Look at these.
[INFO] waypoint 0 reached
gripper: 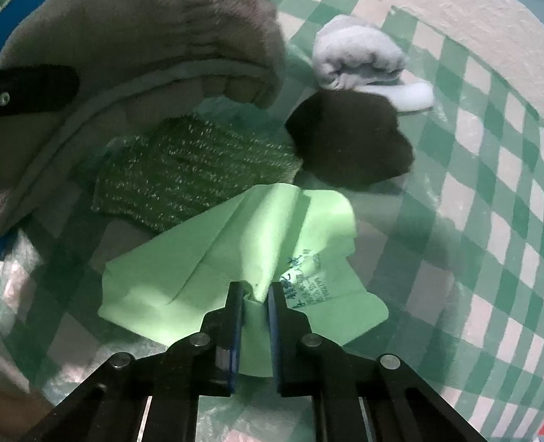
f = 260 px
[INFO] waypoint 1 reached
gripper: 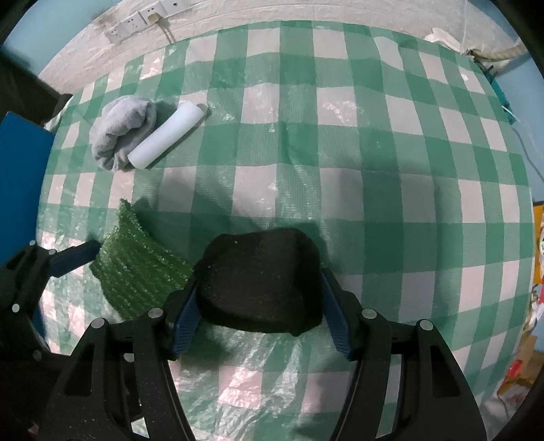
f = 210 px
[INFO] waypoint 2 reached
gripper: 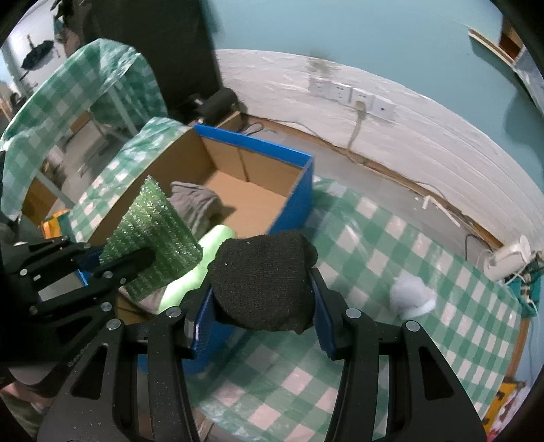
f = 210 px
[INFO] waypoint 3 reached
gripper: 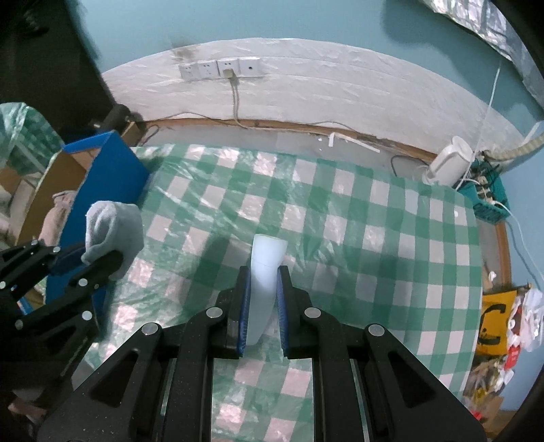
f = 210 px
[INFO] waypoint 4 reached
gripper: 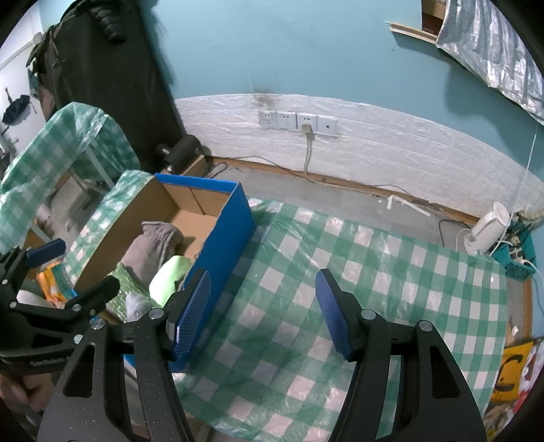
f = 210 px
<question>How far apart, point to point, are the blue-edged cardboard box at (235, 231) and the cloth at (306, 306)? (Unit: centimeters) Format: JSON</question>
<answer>{"answer_cm": 16}</answer>
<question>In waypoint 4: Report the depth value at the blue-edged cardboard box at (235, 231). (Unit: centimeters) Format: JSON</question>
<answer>{"answer_cm": 33}</answer>
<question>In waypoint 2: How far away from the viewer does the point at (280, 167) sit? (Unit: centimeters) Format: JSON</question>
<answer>{"answer_cm": 29}</answer>
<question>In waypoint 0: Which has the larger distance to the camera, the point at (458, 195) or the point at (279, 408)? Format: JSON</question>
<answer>{"answer": "point at (458, 195)"}</answer>
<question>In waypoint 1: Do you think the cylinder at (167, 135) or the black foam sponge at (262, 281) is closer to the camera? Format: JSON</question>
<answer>{"answer": "black foam sponge"}</answer>
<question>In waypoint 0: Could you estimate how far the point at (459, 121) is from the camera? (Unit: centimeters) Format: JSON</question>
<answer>{"answer_cm": 14}</answer>
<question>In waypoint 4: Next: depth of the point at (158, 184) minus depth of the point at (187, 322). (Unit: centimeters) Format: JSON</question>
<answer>{"answer_cm": 33}</answer>
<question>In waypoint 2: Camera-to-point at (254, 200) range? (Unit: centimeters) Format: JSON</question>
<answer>{"answer_cm": 35}</answer>
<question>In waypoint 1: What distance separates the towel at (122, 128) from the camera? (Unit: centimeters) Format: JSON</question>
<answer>{"answer_cm": 12}</answer>
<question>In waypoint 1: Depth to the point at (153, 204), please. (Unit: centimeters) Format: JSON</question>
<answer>{"answer_cm": 15}</answer>
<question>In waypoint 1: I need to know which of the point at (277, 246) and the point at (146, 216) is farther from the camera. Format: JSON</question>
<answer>{"answer": "point at (146, 216)"}</answer>
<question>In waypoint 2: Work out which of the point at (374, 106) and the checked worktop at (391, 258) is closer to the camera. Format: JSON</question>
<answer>{"answer": "checked worktop at (391, 258)"}</answer>
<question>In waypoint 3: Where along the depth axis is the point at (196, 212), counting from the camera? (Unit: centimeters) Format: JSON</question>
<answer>{"answer_cm": 28}</answer>
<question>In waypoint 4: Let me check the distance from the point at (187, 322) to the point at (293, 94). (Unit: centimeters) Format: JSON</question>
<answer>{"answer_cm": 81}</answer>
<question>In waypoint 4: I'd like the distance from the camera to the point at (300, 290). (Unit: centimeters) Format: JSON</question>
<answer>{"answer_cm": 32}</answer>
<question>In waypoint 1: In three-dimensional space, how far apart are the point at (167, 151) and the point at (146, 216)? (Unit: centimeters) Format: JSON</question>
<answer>{"answer_cm": 5}</answer>
